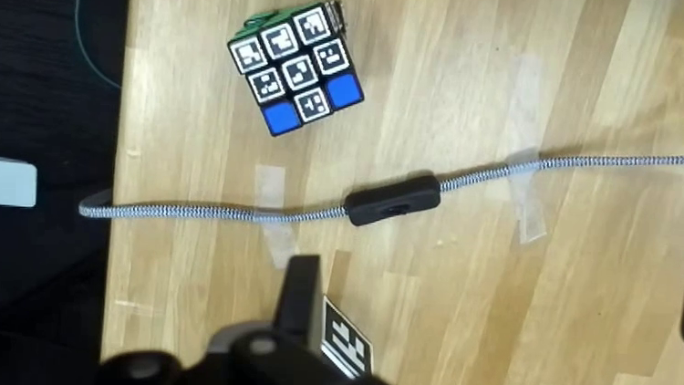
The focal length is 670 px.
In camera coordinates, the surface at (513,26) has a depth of 0.392 m.
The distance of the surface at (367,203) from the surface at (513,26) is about 0.137 m.
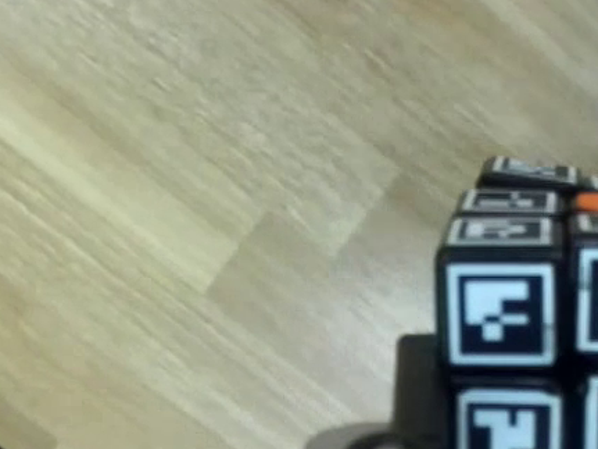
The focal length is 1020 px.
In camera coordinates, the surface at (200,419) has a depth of 0.244 m.
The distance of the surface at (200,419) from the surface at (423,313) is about 0.060 m.
